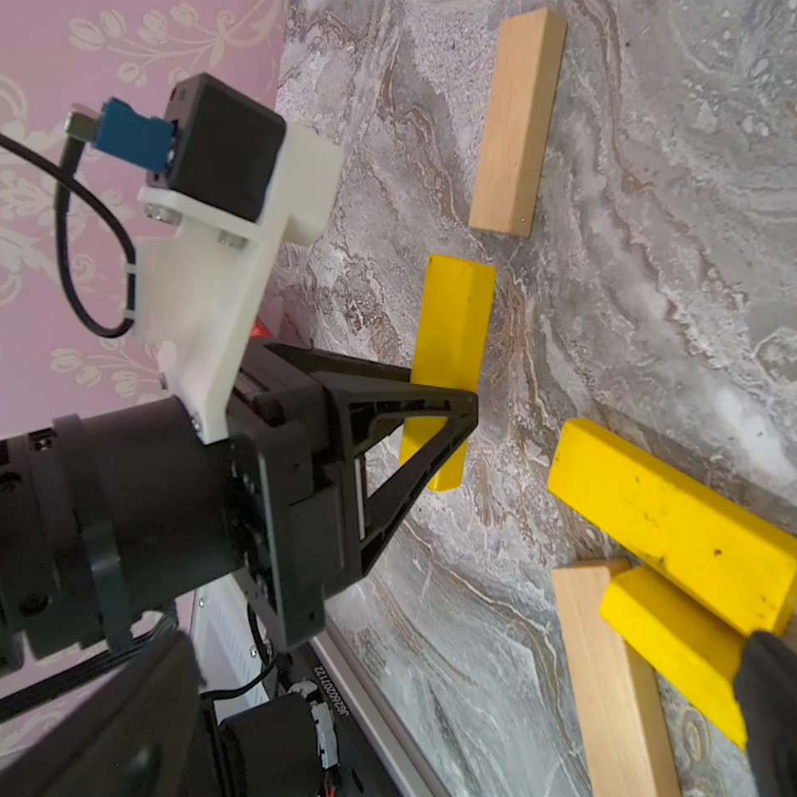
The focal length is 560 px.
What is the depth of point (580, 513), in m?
0.216
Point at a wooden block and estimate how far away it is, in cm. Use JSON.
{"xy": [528, 59], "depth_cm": 24.3}
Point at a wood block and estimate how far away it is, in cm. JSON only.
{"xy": [677, 635], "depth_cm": 17.1}
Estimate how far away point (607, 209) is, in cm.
22.8
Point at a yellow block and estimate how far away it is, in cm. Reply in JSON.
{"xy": [716, 549], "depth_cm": 17.6}
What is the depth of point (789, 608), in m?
0.167
